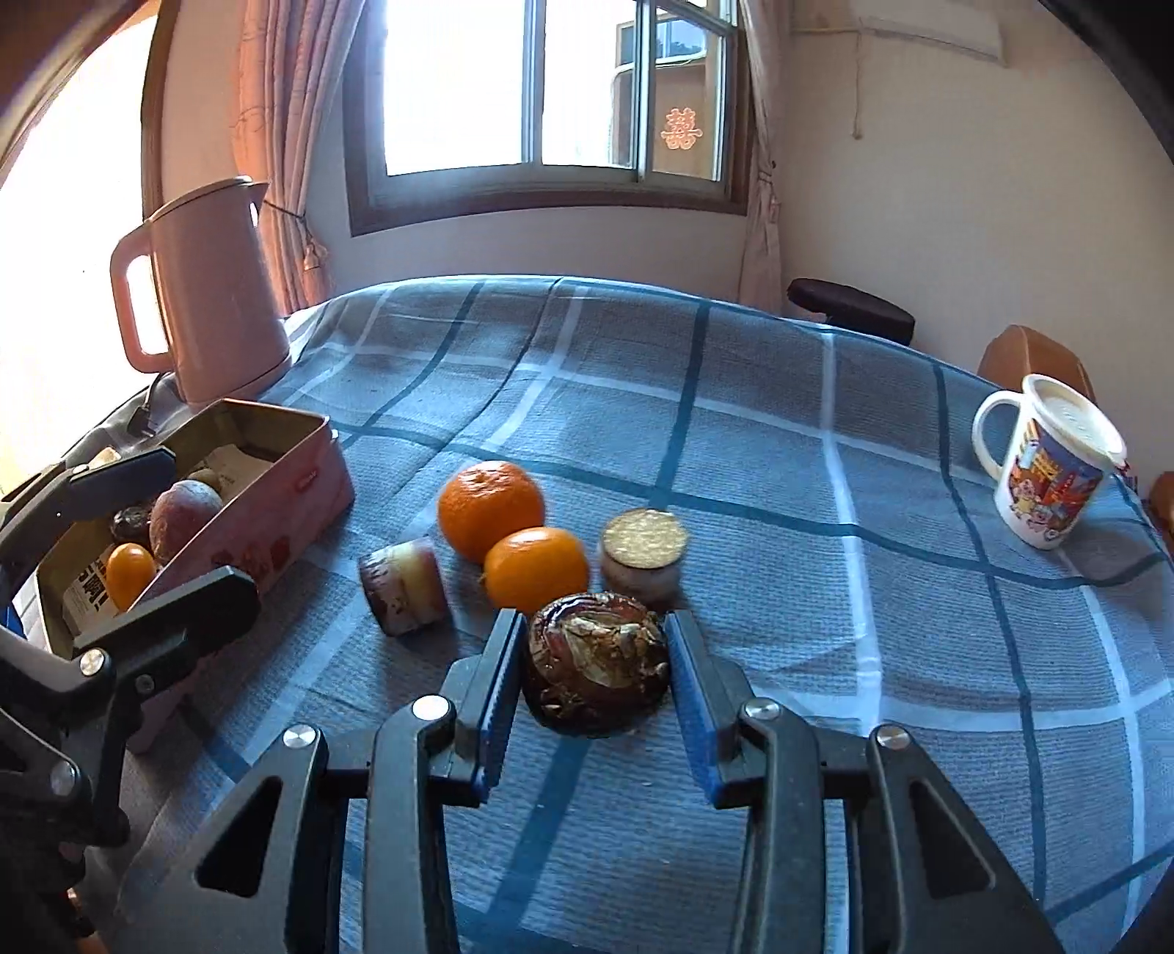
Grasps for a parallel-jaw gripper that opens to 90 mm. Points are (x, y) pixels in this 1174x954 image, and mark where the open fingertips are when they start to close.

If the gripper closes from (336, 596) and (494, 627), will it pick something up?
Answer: Yes

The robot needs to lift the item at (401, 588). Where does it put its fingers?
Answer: [[353, 622], [473, 585]]

